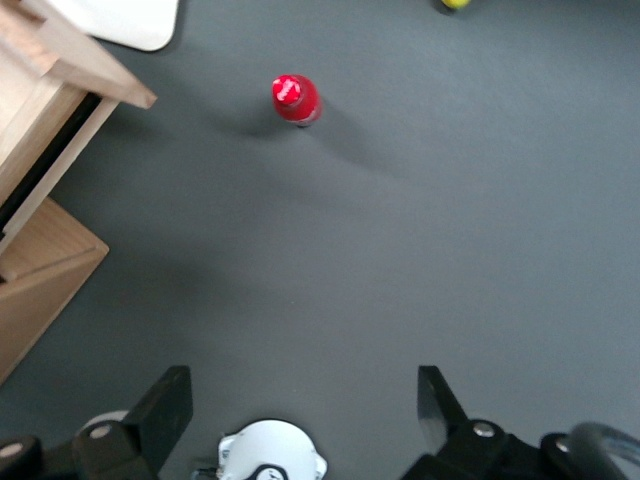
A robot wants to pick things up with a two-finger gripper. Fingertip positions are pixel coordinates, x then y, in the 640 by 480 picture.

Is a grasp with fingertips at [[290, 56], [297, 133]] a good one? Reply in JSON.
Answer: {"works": true}

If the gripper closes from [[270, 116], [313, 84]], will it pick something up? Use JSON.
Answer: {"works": true}

